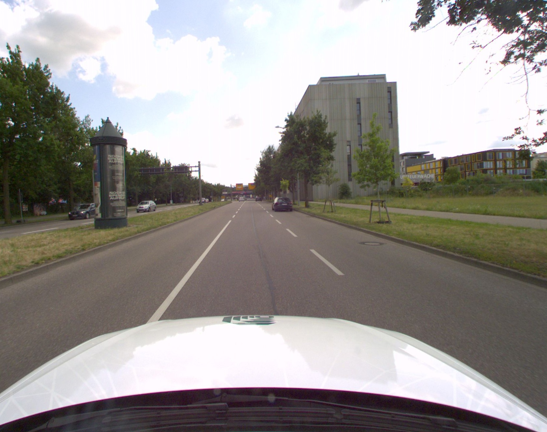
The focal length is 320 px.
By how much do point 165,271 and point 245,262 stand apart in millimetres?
1827

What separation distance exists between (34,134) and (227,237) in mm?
19560

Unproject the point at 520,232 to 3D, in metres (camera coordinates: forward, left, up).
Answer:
(10.99, -7.83, -0.50)

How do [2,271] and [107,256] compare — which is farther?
[107,256]

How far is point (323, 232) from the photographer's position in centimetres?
1316

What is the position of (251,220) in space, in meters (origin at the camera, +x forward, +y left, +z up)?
(20.24, 1.51, -0.24)

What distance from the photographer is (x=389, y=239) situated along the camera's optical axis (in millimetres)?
11296

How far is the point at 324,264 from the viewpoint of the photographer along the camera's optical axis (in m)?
7.13

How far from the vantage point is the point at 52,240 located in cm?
998

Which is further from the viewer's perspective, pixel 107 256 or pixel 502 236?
pixel 502 236

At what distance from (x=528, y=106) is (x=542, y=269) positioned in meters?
4.44

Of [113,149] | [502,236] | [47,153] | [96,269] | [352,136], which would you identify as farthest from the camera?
[352,136]

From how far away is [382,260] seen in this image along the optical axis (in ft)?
24.9

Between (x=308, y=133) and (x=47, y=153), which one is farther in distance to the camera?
(x=308, y=133)

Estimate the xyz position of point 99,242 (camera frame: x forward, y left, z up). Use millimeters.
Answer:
(9125, 5297, -787)

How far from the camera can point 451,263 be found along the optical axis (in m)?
7.25

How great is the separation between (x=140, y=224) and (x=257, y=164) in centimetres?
5903

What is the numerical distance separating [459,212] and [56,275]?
20.7 metres

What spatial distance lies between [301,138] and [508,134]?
2699 centimetres

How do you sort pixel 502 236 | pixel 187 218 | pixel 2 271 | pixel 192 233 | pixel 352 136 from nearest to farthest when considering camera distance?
pixel 2 271 → pixel 502 236 → pixel 192 233 → pixel 187 218 → pixel 352 136

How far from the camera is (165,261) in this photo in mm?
7349

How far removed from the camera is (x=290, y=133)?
33.0 meters

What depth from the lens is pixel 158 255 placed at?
811 centimetres
